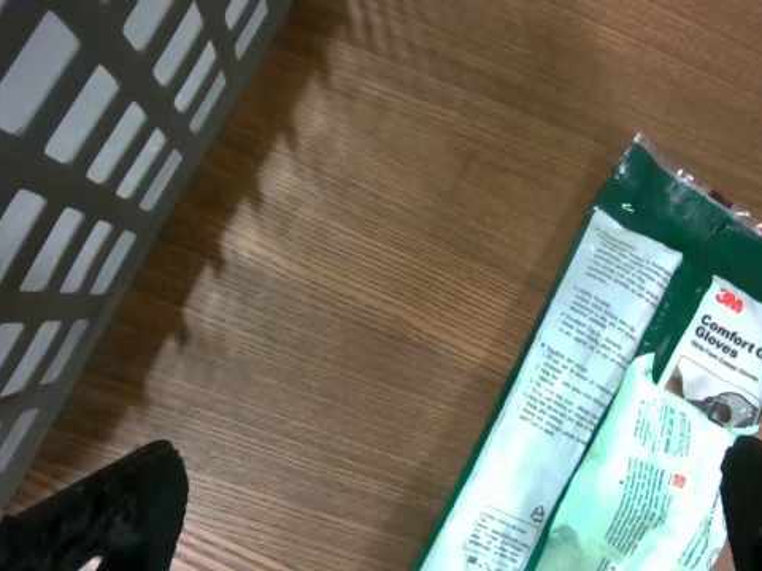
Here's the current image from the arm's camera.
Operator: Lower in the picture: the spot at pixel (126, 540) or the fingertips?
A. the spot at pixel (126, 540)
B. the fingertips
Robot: A.
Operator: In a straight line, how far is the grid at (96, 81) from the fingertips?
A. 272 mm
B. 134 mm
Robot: B.
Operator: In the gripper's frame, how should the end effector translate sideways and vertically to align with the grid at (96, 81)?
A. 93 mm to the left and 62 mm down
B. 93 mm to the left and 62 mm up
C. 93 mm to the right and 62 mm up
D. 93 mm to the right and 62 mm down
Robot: B.
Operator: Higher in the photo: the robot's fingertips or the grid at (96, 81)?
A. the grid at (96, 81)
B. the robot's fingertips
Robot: A.
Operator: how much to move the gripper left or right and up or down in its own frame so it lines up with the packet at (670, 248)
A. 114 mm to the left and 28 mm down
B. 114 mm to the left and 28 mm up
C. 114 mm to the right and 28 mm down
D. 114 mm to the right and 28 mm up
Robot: C.
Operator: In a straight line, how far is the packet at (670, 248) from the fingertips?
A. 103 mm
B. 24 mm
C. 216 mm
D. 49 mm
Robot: C.
